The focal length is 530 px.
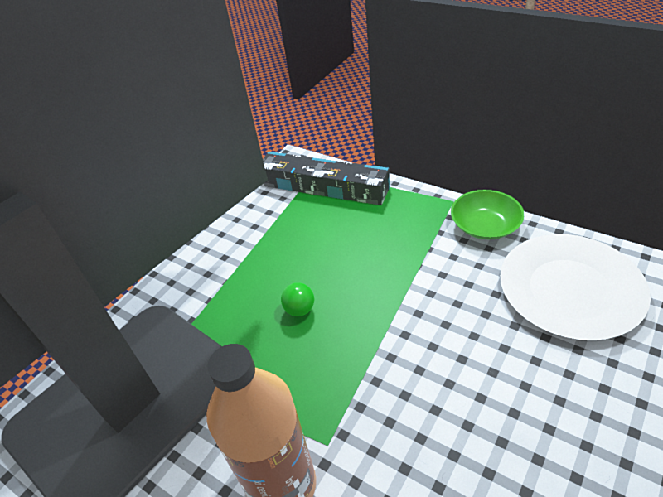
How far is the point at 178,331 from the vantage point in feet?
2.075

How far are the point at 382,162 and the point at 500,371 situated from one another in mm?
754

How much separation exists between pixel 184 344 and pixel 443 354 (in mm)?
296

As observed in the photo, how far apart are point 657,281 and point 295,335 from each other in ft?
1.406

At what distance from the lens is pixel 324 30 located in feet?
8.341

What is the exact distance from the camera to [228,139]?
543mm

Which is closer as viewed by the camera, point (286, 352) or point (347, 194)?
point (286, 352)

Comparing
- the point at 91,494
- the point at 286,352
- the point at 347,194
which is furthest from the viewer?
the point at 347,194

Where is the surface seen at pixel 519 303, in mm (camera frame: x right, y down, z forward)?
(214, 63, 607)

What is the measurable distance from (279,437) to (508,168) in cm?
83.3

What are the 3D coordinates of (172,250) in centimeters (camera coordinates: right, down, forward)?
(-16.2, 0.2, 54.3)

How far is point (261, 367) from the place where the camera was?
1.959ft

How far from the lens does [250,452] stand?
15.09 inches

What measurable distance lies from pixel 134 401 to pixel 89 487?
86 mm

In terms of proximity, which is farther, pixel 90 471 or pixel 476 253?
pixel 476 253

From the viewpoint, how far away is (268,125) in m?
2.419

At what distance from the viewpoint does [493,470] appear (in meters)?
0.493

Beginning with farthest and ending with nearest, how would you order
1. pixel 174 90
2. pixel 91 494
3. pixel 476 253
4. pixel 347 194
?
1. pixel 347 194
2. pixel 476 253
3. pixel 91 494
4. pixel 174 90

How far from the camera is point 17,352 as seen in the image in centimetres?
45.0

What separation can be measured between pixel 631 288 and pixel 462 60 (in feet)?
1.759

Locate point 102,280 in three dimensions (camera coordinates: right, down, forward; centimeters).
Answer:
(-21.0, 2.9, 48.9)

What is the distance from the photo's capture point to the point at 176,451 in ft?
1.766

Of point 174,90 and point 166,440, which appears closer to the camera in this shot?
point 174,90
